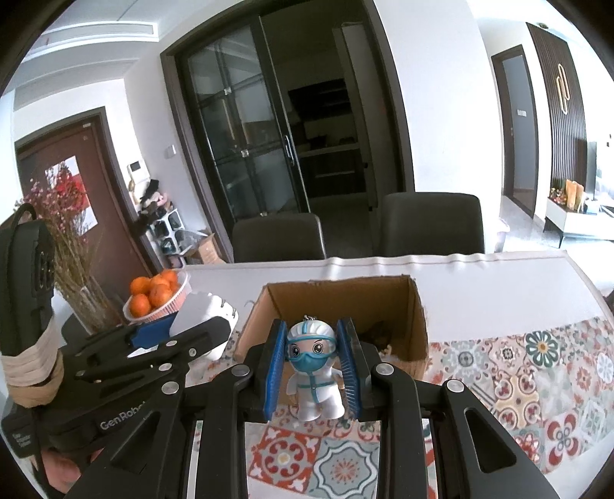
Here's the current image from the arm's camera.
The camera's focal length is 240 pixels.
Quick one: depth of the adapter at (x=200, y=311) (feet)?
0.5 feet

I need to know if point (x=173, y=206) is closer than 2.8 feet to the camera. (Y/N)
N

From this vantage point, how far off is point (x=348, y=200) (feet)?
10.7 feet

Depth to point (x=393, y=331), please. (Unit: feet)
1.3 feet

